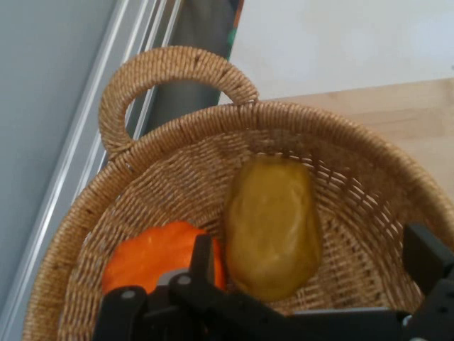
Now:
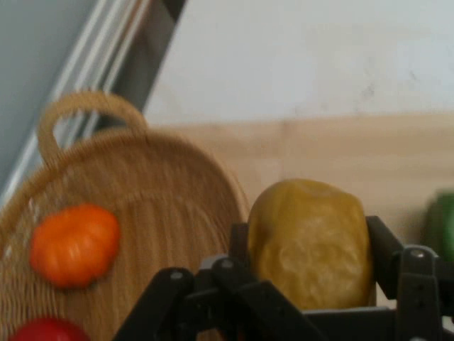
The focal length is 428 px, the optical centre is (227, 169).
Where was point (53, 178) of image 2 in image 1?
[121, 181]
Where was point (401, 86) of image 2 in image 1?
out of view
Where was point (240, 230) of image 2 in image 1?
moved
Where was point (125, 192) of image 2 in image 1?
[218, 196]
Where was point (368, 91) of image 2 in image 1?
out of view
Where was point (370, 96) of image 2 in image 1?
out of view
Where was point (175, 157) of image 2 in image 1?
[300, 142]
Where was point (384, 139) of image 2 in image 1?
out of view
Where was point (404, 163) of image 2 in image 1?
out of view
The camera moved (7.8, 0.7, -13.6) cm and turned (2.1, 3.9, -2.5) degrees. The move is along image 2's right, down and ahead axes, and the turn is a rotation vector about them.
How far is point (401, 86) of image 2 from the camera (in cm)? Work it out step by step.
In image 1: out of view, so can't triangulate
Depth by eye ≈ 44.4 cm
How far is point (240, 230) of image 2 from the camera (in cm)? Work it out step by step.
In image 1: it moved, so can't triangulate
Depth by eye ≈ 17.6 cm
